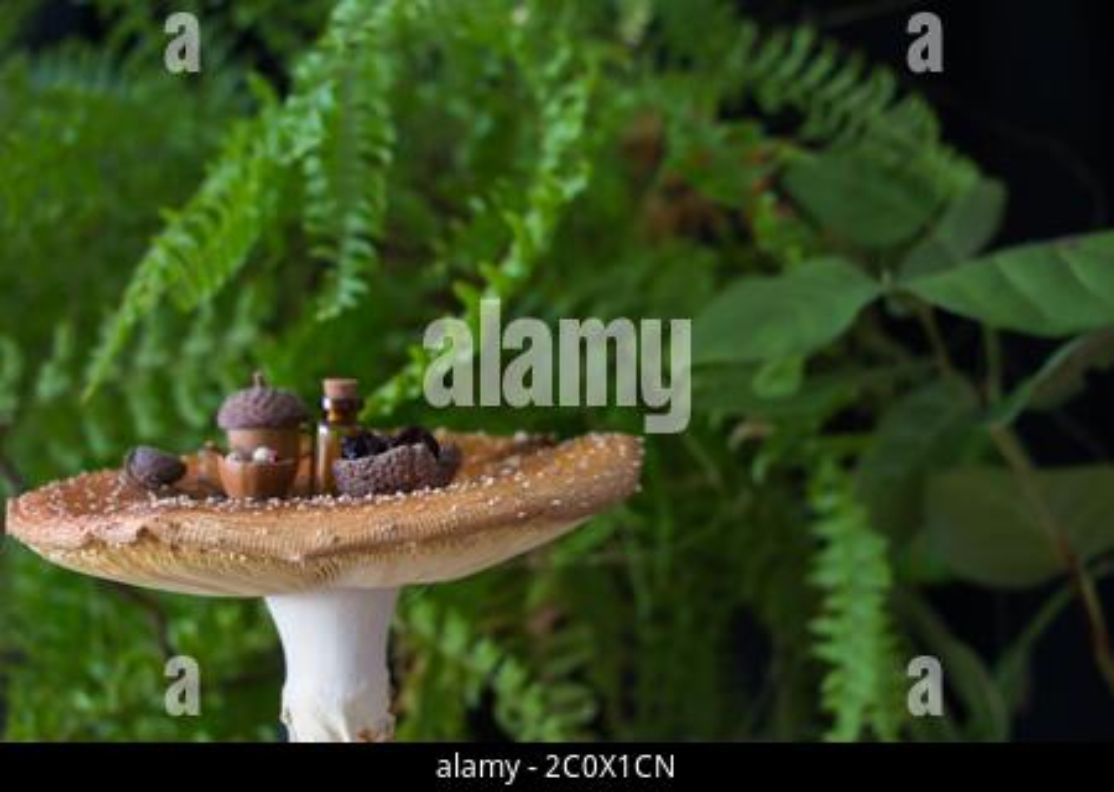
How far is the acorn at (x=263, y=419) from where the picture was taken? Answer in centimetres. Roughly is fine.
50
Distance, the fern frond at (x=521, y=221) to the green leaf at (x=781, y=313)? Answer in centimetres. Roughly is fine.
8
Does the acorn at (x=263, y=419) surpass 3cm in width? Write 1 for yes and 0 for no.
0
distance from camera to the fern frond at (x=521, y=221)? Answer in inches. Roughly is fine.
23
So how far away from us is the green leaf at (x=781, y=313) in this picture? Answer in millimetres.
570
